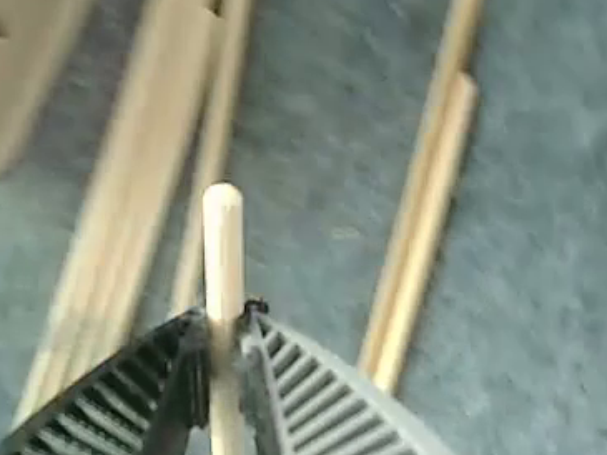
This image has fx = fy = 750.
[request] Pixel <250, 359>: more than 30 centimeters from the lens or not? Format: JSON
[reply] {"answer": false}
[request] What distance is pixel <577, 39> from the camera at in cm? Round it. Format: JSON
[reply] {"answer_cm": 20}
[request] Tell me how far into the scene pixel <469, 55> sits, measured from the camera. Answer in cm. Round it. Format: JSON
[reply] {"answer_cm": 21}
